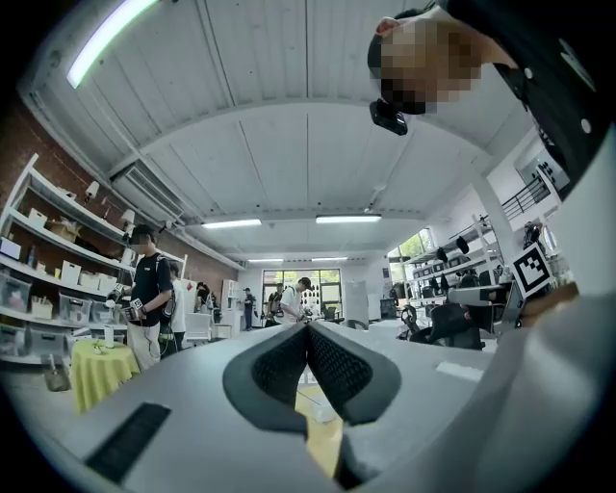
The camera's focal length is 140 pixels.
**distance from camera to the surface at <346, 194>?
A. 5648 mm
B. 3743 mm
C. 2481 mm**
C

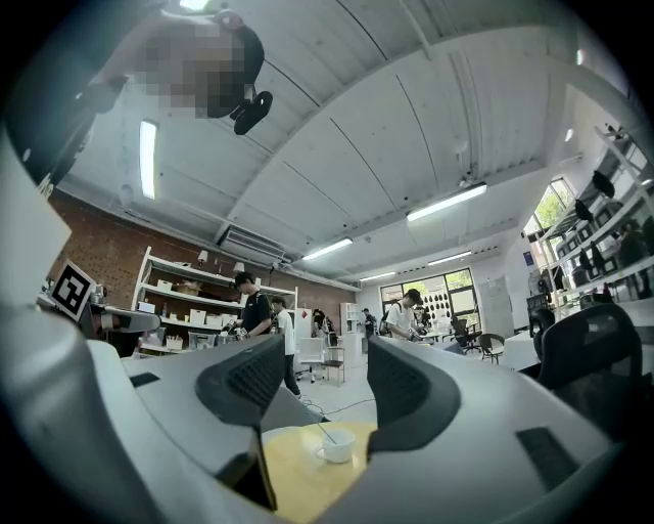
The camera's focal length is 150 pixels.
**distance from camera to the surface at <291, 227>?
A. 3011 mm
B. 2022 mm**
A

